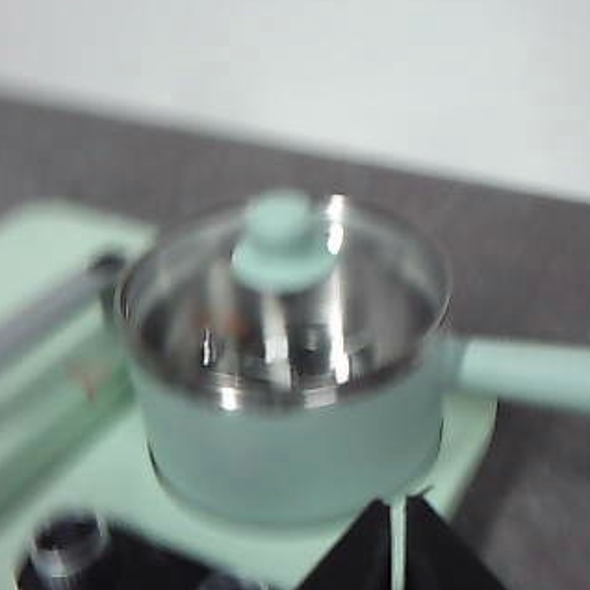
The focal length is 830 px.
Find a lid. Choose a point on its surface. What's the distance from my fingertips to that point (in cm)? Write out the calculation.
Where the fingertips would meet: at (400, 526), depth ~ 12.3 cm
Lid: at (290, 299), depth ~ 38.5 cm
Forward = object depth - fingertip depth = 38.5 - 12.3 = 26.2 cm
Right of the fingertips ~ -4.9 cm
Down from the fingertips ~ -4.2 cm
Straight-line distance = sqrt(forward**2 + right**2 + down**2) = sqrt(26.2**2 + (-4.9)**2 + (-4.2)**2) = 27.0 cm
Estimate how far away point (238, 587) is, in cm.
34.8
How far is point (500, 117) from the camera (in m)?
0.76
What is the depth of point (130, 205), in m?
0.76
